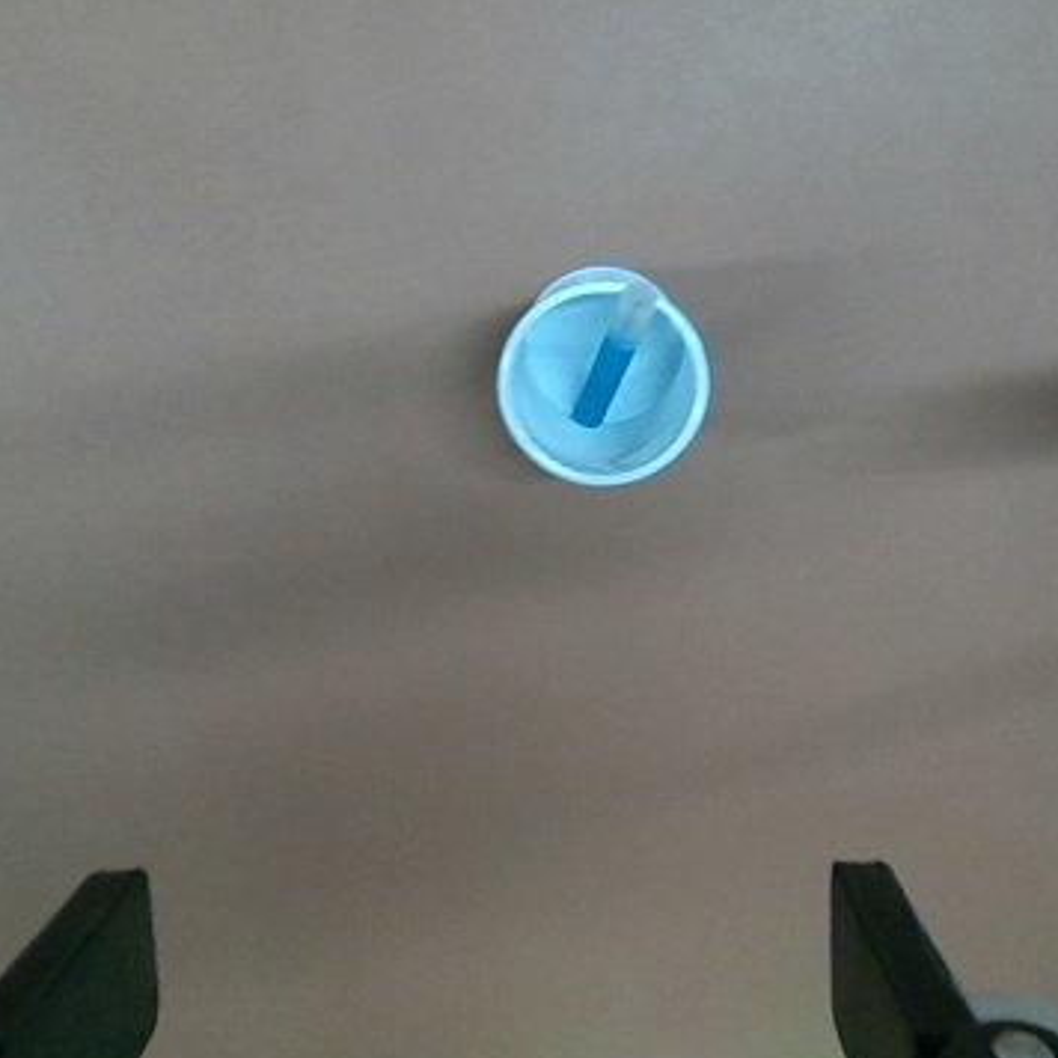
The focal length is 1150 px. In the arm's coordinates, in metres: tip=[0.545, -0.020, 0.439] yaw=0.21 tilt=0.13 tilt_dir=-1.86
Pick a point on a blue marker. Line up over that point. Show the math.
Blue marker: pixel (604, 364)
Spot straight below the gripper: (592, 390)
Gap right in the picture ~ 0.006 m
Gap up in the picture ~ 0.014 m
Picture right, in the arm's axes = (cos(yaw), sin(yaw)) = (cos(0.21), sin(0.21)) = (0.978, 0.208)
Picture up, in the arm's axes = (-sin(yaw), cos(yaw)) = (-0.208, 0.978)
Move = gap right * picture right + gap up * picture up = 0.006 * (0.978, 0.208) + 0.014 * (-0.208, 0.978) = (0.003, 0.015) m
Target = tip + move = (0.545, -0.020) + (0.003, 0.015) = (0.548, -0.005) m
Length of the move = sqrt(0.003**2 + 0.015**2) = 0.015 m
Lined up to begin with (within 0.02 m)? 0.015 < 0.02, so yes
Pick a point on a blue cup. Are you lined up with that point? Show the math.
Blue cup: pixel (658, 429)
Spot straight below the gripper: (592, 390)
Gap right in the picture ~ 0.032 m
Gap up in the picture ~ -0.013 m
Picture right, in the arm's axes = (cos(yaw), sin(yaw)) = (cos(0.21), sin(0.21)) = (0.978, 0.208)
Picture up, in the arm's axes = (-sin(yaw), cos(yaw)) = (-0.208, 0.978)
Move = gap right * picture right + gap up * picture up = 0.032 * (0.978, 0.208) + (-0.013) * (-0.208, 0.978) = (0.034, -0.006) m
Target = tip + move = (0.545, -0.020) + (0.034, -0.006) = (0.579, -0.026) m
Length of the move = sqrt(0.034**2 + (-0.006)**2) = 0.035 m
Lined up (within 0.02 m)? 0.035 >= 0.02, so no
